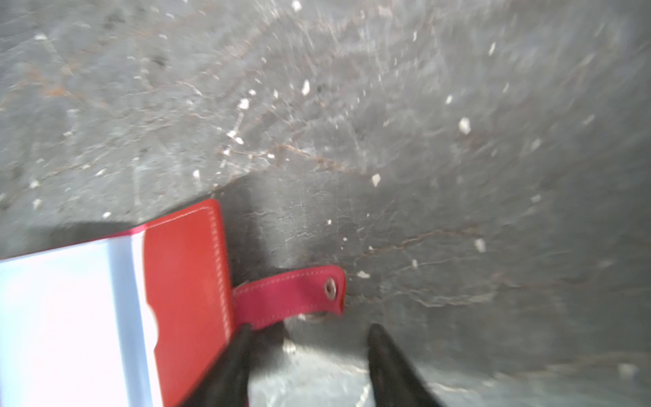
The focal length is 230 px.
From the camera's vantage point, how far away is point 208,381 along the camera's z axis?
2.54 inches

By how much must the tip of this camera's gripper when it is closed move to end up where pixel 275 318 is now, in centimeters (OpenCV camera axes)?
(-1.8, 0.5, 2.3)

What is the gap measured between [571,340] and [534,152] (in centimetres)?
8.4

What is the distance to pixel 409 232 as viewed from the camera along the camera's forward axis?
118 mm

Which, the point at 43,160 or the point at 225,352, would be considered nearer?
the point at 225,352

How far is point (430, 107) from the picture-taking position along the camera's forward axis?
11.8 cm

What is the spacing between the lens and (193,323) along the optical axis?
10.4cm

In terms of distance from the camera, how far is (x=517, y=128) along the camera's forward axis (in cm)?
11.2

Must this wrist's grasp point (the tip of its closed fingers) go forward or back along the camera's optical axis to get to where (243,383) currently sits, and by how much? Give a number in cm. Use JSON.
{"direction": "back", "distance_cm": 2.9}

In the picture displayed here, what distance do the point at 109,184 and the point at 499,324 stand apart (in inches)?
9.18

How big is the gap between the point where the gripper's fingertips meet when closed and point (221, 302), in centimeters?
4.0

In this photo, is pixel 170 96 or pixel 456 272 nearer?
pixel 456 272

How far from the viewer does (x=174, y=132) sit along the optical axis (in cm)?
13.9

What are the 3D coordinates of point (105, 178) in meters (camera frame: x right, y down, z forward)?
(-0.132, -0.015, 0.146)

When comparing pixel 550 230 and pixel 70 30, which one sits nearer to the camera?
pixel 550 230

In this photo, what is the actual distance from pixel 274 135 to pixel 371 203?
6.5 centimetres

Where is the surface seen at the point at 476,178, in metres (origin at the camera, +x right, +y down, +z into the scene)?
(0.083, -0.012, 0.114)

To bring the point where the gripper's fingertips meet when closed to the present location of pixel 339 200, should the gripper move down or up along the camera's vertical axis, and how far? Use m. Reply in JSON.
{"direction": "up", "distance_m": 0.052}

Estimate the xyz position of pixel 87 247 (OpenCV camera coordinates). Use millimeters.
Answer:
(-119, 22, 121)

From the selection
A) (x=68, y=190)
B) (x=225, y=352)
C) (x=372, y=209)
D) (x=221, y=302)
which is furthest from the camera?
(x=68, y=190)

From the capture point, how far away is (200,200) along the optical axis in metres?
0.14

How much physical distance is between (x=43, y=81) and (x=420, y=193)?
252 mm

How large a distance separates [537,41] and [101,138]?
0.25 m

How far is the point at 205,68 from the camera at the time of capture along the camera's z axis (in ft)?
0.45

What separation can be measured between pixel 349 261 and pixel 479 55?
119 mm

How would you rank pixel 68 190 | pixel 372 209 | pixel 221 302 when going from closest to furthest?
pixel 221 302
pixel 372 209
pixel 68 190

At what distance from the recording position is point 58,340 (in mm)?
120
